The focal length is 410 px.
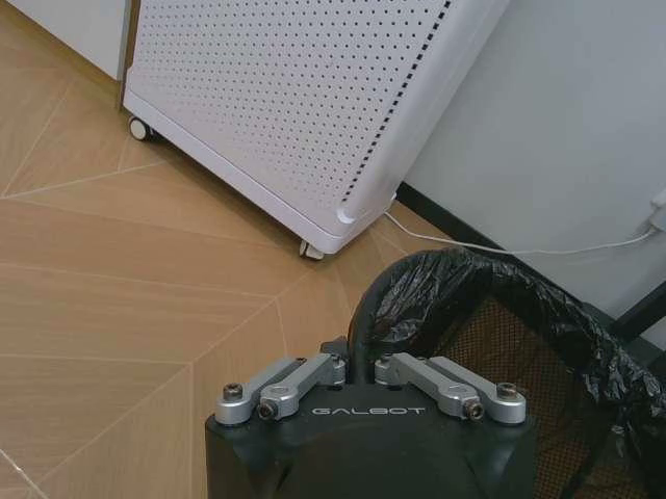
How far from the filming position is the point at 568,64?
904 mm

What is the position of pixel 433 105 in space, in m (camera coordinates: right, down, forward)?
(0.170, -0.260, 0.704)

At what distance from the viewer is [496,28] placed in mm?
941

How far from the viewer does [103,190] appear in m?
0.721

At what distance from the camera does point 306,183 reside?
71.6cm

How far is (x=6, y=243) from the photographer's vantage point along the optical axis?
0.561 m

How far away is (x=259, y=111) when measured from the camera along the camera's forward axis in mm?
705

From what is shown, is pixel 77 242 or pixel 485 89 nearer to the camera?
pixel 77 242

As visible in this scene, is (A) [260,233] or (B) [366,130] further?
(A) [260,233]

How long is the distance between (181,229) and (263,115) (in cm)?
24.8

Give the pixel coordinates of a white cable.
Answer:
(496, 251)

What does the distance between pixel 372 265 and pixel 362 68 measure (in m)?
0.426

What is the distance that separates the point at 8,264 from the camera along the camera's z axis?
0.539m

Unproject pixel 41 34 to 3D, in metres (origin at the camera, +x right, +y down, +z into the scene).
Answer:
(-0.710, -0.536, 0.983)

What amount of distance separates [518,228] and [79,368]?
3.325ft

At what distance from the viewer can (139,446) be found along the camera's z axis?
44.5cm

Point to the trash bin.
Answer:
(541, 353)

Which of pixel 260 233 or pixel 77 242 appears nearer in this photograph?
pixel 77 242

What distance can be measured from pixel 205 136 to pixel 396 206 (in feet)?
1.923
